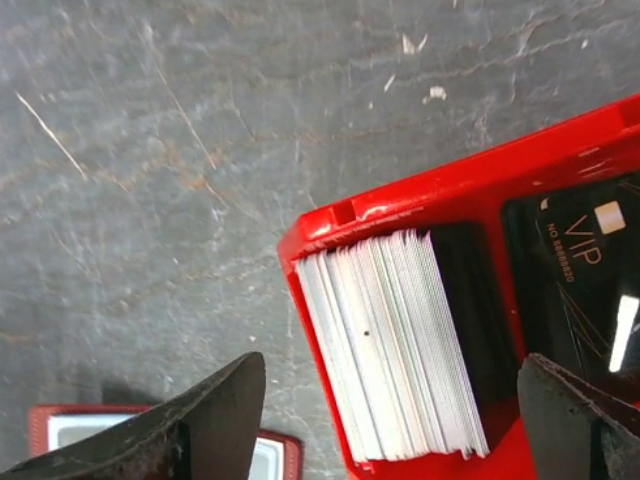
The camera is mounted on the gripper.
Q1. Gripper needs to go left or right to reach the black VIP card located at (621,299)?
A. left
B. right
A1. B.

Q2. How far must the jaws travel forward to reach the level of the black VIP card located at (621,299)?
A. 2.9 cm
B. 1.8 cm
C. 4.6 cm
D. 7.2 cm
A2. C.

